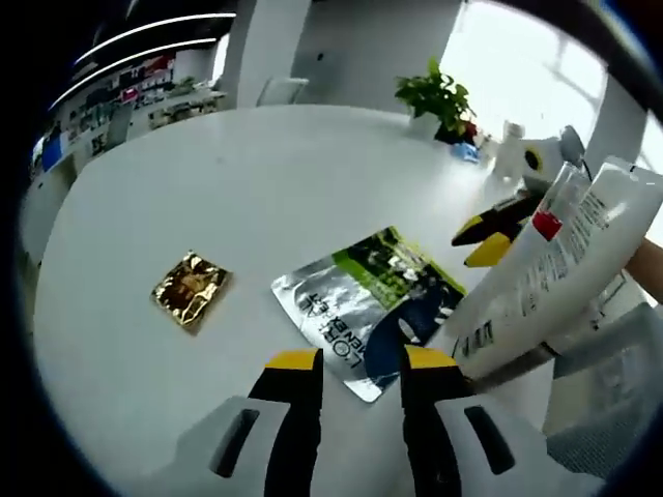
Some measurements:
Which is at less depth: the white tube at 539,281 or the foil pouch at 369,311?
=> The white tube.
Which is at less depth: the spot at 485,304 or the spot at 318,239?
=> The spot at 485,304.
Which is at less depth: the spot at 478,183 or the spot at 223,294?
=> The spot at 223,294.
Which is at less depth: the spot at 237,297 or the spot at 338,215?
=> The spot at 237,297.
What distance is there between the white tube at 539,281 and the spot at 223,294?
=> 20.7 centimeters.
Report the depth value at the spot at 207,209.
=> 21.6 centimeters.
What's the length of the vector from the spot at 338,215 to the foil pouch at 369,311?
=> 12.8 centimeters.
